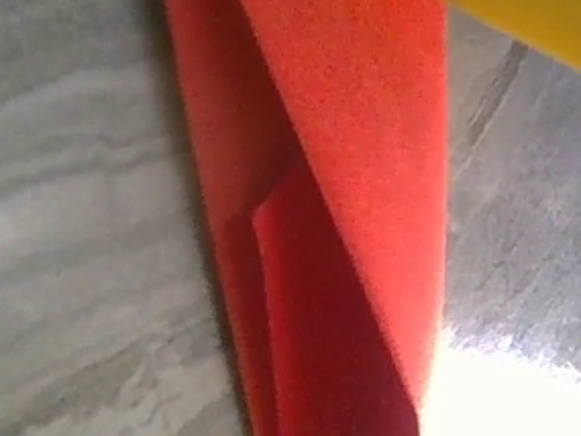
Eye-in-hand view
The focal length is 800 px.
Question: What's the camera depth reading for the point at (335, 113)? Round it.
Answer: about 7 centimeters

Question: i need the depth for the point at (392, 180)
Round it.
Answer: about 8 centimeters

Question: Depth estimate for the point at (327, 161), please. Round it.
Answer: about 7 centimeters

